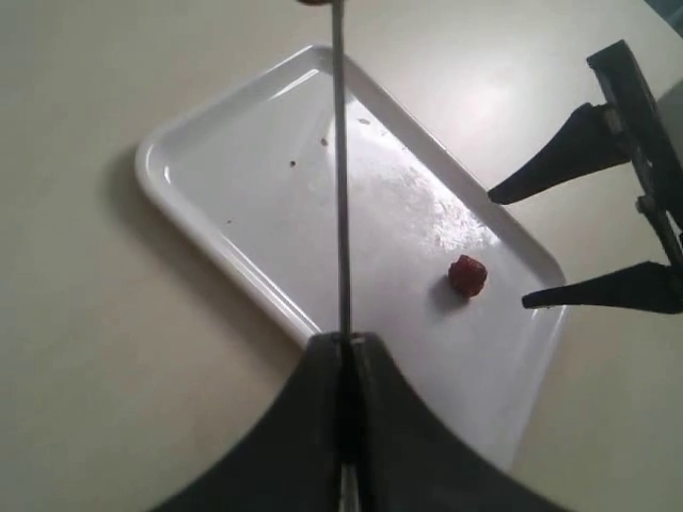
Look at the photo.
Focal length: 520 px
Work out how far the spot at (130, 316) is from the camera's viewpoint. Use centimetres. 24.0 cm.
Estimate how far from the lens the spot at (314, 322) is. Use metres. 0.280 m.
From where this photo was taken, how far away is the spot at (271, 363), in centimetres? 26.0 cm.
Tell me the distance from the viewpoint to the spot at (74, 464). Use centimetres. 20.5 cm.
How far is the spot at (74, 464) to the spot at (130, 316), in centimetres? 6.3 cm.
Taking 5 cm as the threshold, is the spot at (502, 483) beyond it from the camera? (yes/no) Yes.
